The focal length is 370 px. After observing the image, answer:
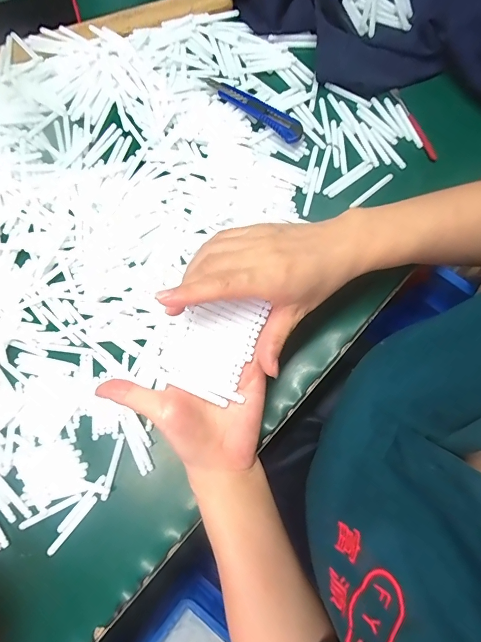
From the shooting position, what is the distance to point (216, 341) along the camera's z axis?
28.6 centimetres

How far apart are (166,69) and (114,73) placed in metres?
0.060

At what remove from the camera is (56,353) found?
37.4cm

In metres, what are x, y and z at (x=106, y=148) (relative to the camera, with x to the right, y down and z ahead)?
(-0.153, -0.197, 0.423)

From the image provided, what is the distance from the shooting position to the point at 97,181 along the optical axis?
1.343ft

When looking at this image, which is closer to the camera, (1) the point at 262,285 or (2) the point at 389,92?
(1) the point at 262,285

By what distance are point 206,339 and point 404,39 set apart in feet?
1.402

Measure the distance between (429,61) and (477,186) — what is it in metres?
0.220

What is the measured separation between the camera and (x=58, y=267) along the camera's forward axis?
38.7 cm

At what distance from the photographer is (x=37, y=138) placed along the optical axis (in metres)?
0.433

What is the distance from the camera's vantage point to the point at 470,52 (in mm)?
398

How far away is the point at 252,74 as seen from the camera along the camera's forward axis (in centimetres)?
44.1

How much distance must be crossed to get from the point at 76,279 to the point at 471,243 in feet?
1.212

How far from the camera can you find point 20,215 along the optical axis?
40.4 cm

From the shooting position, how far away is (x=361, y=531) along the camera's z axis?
0.214 metres

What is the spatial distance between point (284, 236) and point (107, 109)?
1.007 ft

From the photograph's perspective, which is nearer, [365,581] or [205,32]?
[365,581]

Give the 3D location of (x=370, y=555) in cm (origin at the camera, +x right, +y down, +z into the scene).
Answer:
(7.2, 13.0, 20.5)

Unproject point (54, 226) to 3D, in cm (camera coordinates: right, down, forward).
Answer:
(-20.0, -10.2, 39.8)

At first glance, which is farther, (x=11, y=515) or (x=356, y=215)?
(x=11, y=515)

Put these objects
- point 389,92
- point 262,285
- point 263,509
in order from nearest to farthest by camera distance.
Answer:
1. point 262,285
2. point 263,509
3. point 389,92

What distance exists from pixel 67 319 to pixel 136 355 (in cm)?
8.2

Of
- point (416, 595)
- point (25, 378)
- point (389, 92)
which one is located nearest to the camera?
point (416, 595)
